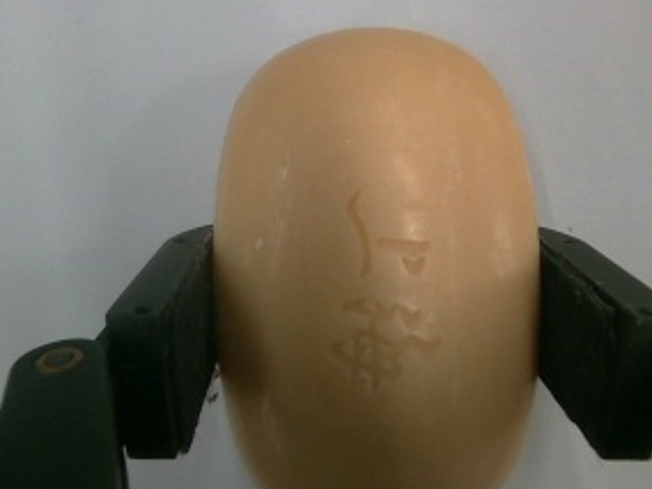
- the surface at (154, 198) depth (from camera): 10.4 cm
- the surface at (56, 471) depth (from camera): 5.0 cm
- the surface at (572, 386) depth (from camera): 7.9 cm
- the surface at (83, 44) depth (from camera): 10.5 cm
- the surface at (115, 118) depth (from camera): 10.5 cm
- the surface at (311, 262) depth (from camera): 7.7 cm
